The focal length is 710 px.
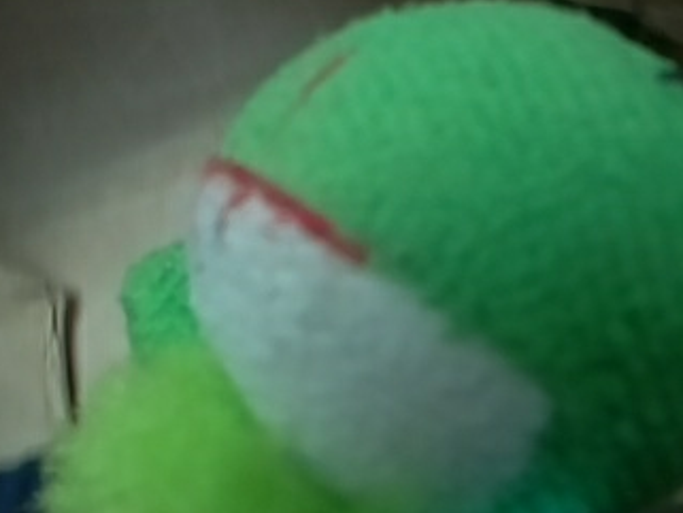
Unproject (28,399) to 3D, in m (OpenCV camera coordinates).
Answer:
(-0.079, 0.036, 0.170)

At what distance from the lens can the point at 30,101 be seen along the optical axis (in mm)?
171

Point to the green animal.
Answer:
(496, 292)

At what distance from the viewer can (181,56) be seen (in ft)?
0.58

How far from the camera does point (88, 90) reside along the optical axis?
174mm

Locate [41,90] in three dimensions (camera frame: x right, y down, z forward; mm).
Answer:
(-73, -41, 170)

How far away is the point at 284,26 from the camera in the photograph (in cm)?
17.5

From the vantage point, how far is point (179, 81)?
0.586 ft

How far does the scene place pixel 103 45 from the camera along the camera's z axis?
169mm

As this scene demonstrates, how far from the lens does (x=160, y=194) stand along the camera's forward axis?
18.0 centimetres

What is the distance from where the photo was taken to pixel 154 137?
7.13 inches
